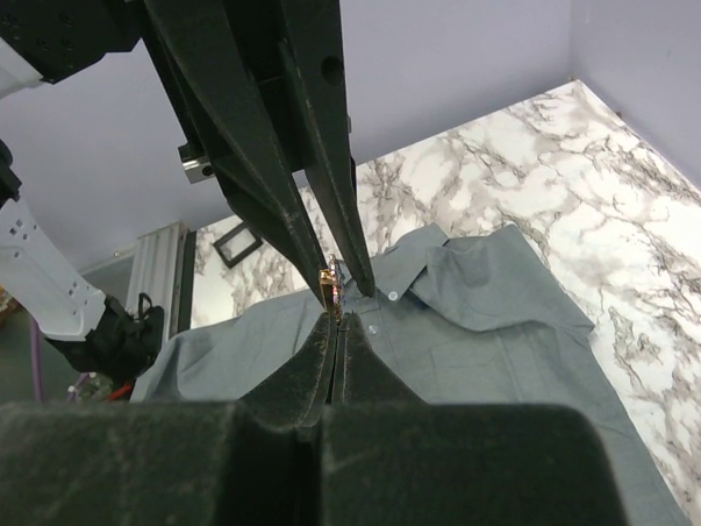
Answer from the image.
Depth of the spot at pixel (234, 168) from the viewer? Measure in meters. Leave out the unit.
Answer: 0.185
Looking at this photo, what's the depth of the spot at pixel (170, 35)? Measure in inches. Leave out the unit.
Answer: 5.2
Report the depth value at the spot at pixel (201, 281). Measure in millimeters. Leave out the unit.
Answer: 746
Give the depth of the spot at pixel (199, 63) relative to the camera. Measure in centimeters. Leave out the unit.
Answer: 13.9
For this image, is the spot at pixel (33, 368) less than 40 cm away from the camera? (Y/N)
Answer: N
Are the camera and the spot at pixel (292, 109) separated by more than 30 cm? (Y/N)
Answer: N
